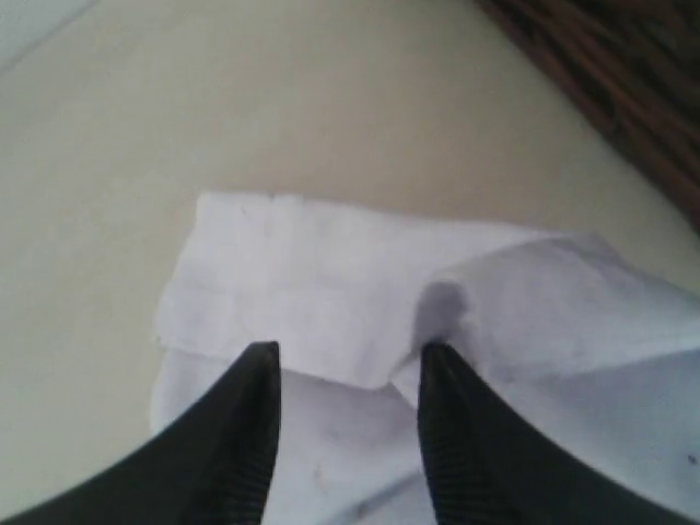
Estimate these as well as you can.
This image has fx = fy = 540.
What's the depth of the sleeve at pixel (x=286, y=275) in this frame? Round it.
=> 18 centimetres
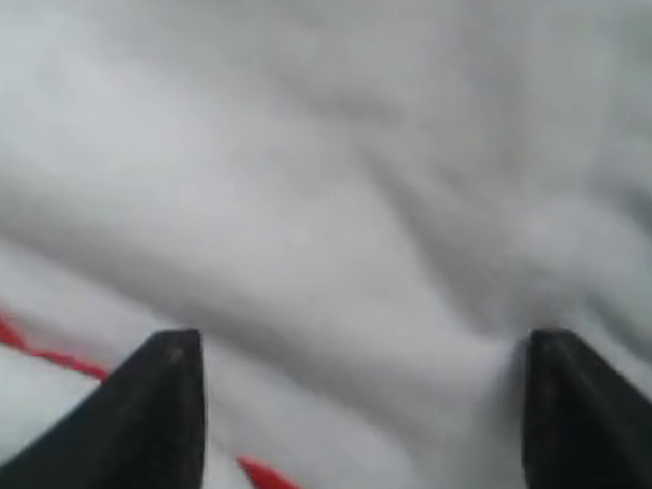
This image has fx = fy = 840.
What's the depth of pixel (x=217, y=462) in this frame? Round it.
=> 15 centimetres
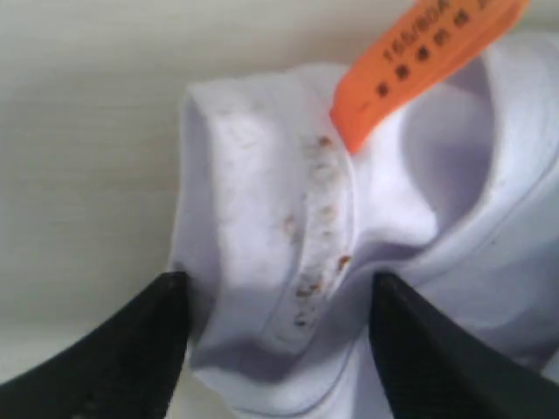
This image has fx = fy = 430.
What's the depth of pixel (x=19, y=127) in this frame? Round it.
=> 11 centimetres
